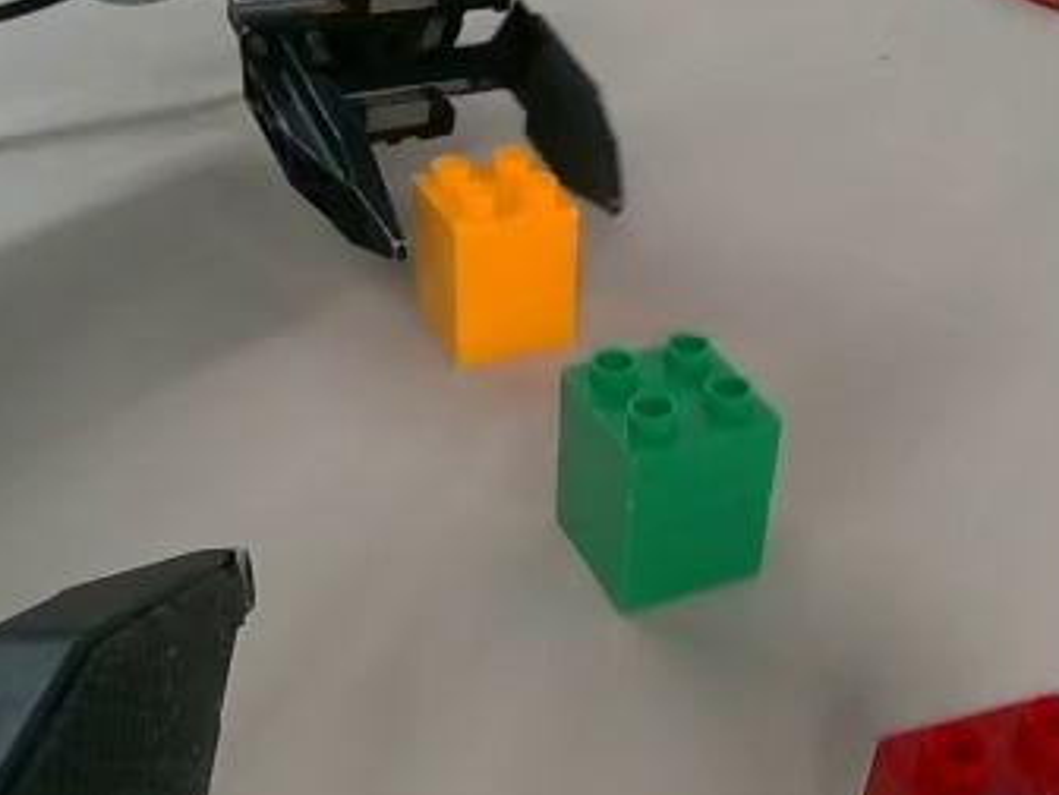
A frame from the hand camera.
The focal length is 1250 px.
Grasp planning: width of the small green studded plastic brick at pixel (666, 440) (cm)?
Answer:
4.3 centimetres.
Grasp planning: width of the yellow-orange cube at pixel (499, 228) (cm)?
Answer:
3.8 centimetres.
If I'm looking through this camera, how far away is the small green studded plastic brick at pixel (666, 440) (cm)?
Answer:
22.2 centimetres.
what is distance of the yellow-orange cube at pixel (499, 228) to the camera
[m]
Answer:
0.290 metres.
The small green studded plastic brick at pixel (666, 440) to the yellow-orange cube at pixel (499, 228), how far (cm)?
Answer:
9.2 centimetres.
